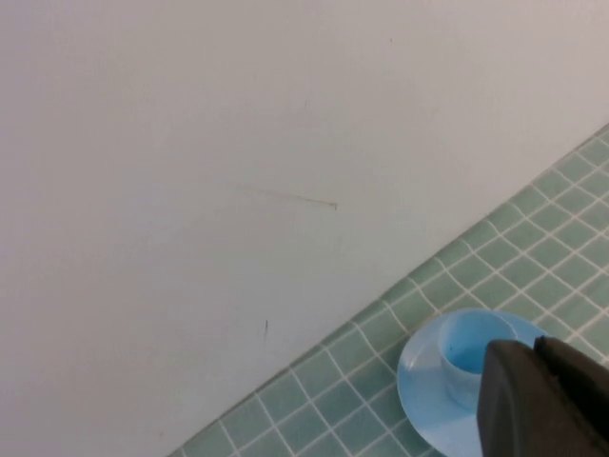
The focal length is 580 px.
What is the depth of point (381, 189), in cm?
61.3
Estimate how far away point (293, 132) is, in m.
0.497
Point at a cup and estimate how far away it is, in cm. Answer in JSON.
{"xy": [464, 345], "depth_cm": 61.4}
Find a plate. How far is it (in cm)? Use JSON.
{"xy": [419, 390], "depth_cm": 63.1}
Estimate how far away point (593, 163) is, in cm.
83.7
